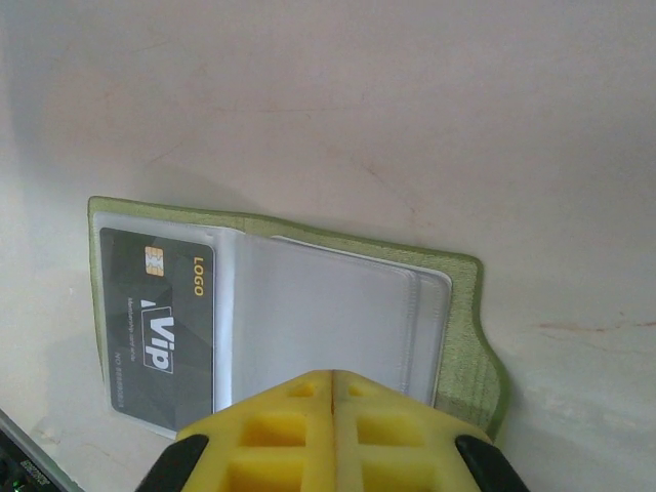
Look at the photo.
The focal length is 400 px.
1. If the arm picks up the black VIP card @ (159, 328) and sets it down on the empty sleeve @ (328, 319), is its sideways motion in the image rightward?
yes
2. With the gripper at the image centre, which of its sides is less likely to bump the black VIP card @ (159, 328), right or left?
right
